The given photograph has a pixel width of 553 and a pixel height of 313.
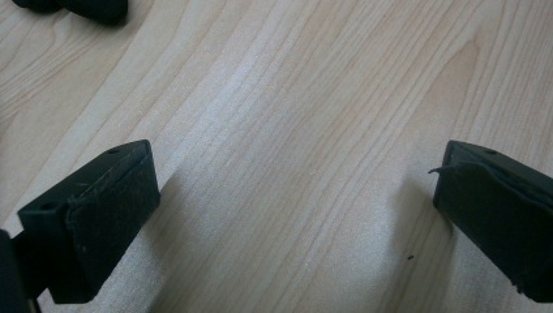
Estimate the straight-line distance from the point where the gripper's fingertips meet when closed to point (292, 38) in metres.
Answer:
0.059

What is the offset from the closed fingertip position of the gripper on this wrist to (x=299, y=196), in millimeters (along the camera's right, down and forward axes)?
(-3, 7, -17)

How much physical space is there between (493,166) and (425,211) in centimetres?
3.1

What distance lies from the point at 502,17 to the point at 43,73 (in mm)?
204

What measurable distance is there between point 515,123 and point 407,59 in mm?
48

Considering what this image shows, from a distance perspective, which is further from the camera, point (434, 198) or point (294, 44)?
point (294, 44)

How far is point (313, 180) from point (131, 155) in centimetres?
5.7

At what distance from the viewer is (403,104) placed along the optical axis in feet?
0.362

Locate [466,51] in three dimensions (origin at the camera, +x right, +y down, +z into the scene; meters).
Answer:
(0.083, -0.046, 0.122)

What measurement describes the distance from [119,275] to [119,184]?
1.52 inches

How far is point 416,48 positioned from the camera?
12.2 cm

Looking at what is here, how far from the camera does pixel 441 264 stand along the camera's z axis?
0.088 metres

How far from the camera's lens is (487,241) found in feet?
0.228

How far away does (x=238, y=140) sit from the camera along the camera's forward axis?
103 mm

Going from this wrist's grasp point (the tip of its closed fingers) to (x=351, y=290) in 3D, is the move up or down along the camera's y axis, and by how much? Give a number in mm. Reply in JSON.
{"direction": "down", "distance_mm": 34}

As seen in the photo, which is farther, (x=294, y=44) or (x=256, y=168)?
(x=294, y=44)

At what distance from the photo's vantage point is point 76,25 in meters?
0.125

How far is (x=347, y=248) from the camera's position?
3.51 inches

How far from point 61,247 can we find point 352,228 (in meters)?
0.076

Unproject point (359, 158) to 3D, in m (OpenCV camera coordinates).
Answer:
(0.030, 0.001, 0.101)

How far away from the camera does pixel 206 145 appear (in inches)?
4.03

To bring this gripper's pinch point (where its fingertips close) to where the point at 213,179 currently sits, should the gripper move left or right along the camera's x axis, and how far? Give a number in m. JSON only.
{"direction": "left", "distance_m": 0.032}

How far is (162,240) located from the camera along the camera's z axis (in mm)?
90

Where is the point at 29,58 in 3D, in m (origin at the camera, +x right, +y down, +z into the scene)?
(-0.103, -0.041, 0.117)

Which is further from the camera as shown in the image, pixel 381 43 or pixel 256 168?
pixel 381 43
